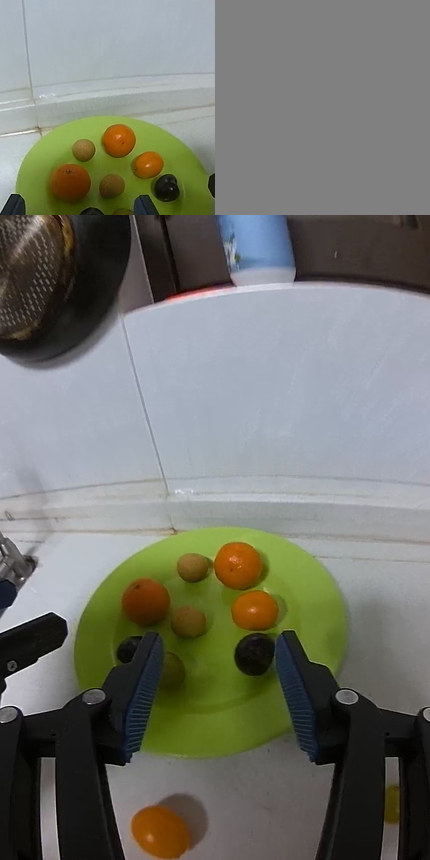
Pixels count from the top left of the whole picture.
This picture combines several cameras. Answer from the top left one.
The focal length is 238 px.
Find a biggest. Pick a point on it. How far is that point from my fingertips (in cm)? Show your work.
Where the fingertips would meet: at (79, 200), depth: about 13.1 cm
Biggest: at (69, 182), depth: about 23.4 cm
Ahead = object depth - fingertip depth = 23.4 - 13.1 = 10.3 cm
Right of the fingertips: about -1.0 cm
Down from the fingertips: about 0.9 cm
Straight-line distance = sqrt(ahead^2 + right^2 + down^2) = sqrt(10.3^2 + (-1.0)^2 + 0.9^2) = 10.4 cm
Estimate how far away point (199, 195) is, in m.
0.239
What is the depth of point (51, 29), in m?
0.264
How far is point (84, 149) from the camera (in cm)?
28.2
